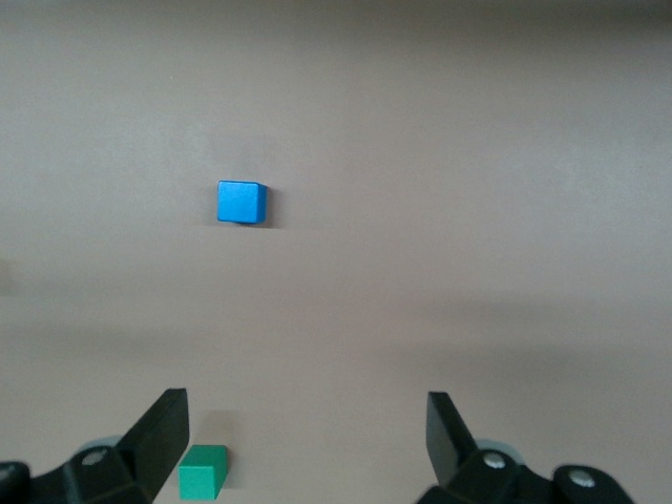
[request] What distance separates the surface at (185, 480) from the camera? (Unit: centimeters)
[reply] 52.2 centimeters.
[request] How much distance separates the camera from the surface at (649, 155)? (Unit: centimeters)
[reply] 51.9 centimeters.
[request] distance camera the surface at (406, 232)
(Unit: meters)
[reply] 0.538 meters.
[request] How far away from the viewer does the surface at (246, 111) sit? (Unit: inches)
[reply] 20.8 inches.
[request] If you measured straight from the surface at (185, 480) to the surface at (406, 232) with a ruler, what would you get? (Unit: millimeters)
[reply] 433 millimeters.
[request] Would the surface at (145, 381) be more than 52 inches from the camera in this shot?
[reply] No.
